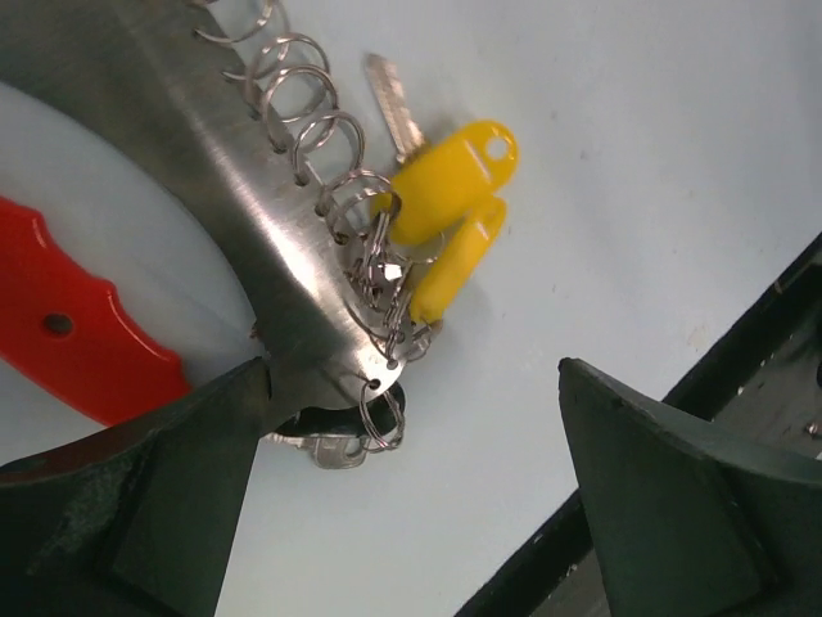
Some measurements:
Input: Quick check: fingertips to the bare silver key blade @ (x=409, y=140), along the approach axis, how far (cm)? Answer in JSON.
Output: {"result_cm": 5.6}
